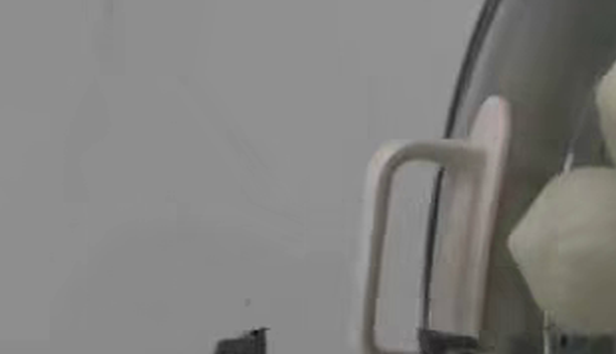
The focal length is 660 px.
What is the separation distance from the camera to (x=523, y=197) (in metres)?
0.337

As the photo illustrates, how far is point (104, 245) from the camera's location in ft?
1.736

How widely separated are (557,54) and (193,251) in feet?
1.084

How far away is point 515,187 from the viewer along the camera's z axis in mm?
340

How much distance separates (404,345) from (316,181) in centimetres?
15.7

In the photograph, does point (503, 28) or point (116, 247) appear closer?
point (503, 28)

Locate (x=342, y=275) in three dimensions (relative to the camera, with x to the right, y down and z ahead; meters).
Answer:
(0.029, 0.082, 0.543)

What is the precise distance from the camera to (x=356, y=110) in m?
0.537

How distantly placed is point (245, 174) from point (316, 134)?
2.62 inches

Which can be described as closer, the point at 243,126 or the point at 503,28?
the point at 503,28

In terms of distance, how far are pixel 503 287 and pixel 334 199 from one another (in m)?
0.219

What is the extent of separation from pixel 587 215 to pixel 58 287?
41.5 centimetres

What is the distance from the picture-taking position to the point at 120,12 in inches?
20.58

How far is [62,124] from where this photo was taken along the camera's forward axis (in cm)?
52.5

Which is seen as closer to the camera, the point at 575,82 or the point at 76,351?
the point at 575,82

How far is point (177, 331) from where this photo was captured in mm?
536

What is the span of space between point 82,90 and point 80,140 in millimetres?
40

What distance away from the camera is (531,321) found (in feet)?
1.106

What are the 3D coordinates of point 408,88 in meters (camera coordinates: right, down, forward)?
(0.082, -0.072, 0.539)

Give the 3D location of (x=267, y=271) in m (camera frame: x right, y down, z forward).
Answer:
(-0.034, 0.078, 0.539)

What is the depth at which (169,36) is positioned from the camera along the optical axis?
20.67 inches
